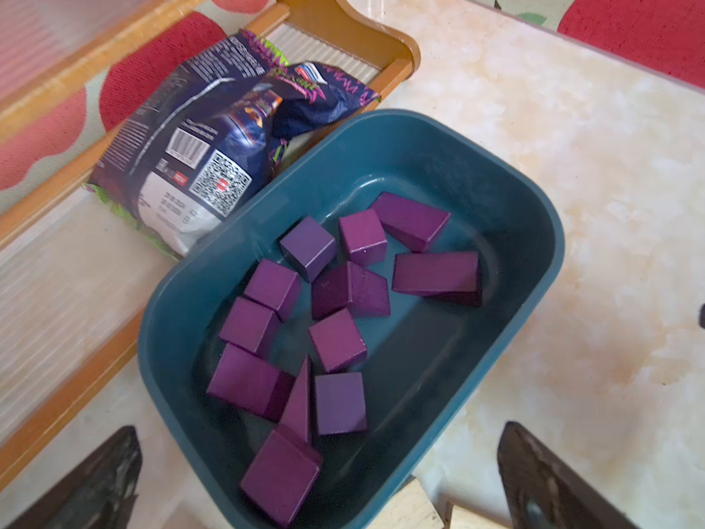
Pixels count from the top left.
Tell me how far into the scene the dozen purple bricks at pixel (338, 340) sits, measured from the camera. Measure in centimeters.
22.8 centimeters.

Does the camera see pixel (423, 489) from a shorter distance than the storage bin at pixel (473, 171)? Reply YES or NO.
YES.

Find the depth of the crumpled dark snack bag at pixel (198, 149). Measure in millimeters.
228 millimeters.

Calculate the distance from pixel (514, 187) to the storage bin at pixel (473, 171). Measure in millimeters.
29 millimeters.

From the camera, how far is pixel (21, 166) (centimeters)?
31.8 centimeters.

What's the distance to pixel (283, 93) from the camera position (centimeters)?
24.1 centimeters.

